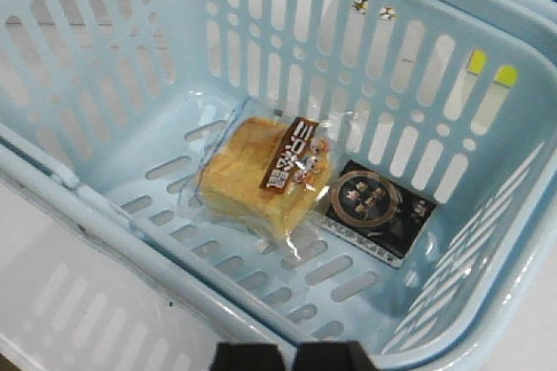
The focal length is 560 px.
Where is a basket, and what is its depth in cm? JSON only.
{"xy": [89, 83], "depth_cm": 39.1}
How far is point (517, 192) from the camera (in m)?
0.252
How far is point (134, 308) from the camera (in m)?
0.404
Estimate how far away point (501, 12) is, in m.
0.293
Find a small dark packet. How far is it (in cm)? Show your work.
Location: (375, 214)
Edges: (355, 245), (390, 182)
Size in pixels = sqrt((390 - 355)^2 + (245 - 182)^2) = 72 px
Physical size: about 5.4 cm
Distance from the camera = focal length * physical size / size in pixels = 560 * 5.4 / 72 = 42.0 cm
